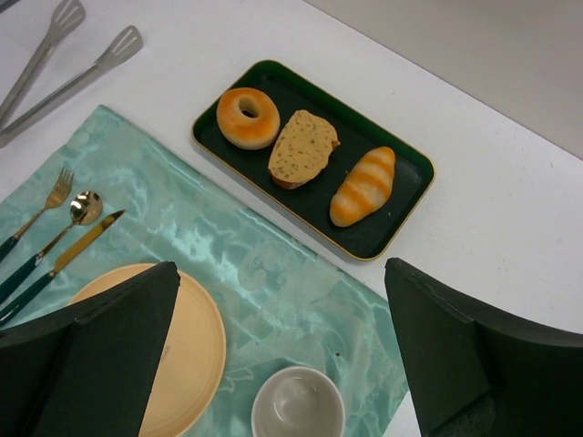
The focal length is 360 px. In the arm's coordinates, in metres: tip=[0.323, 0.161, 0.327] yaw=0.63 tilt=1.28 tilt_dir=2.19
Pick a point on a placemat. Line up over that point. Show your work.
Placemat: pixel (274, 264)
Going straight down, the gripper lands at: (280, 337)
Error right in the picture ≈ -0.008 m
Error up in the picture ≈ 0.088 m
Picture right, in the arm's axes = (cos(yaw), sin(yaw)) = (cos(0.63), sin(0.63)) = (0.808, 0.589)
Picture up, in the arm's axes = (-sin(yaw), cos(yaw)) = (-0.589, 0.808)
Move = error right * picture right + error up * picture up = -0.008 * (0.808, 0.589) + 0.088 * (-0.589, 0.808) = (-0.058, 0.066) m
New position = tip + move = (0.323, 0.161) + (-0.058, 0.066) = (0.265, 0.227) m
Length of the move = sqrt((-0.058)^2 + 0.066^2) = 0.088 m
Lined up before the move (within 0.02 m)? 0.088 >= 0.02, so no
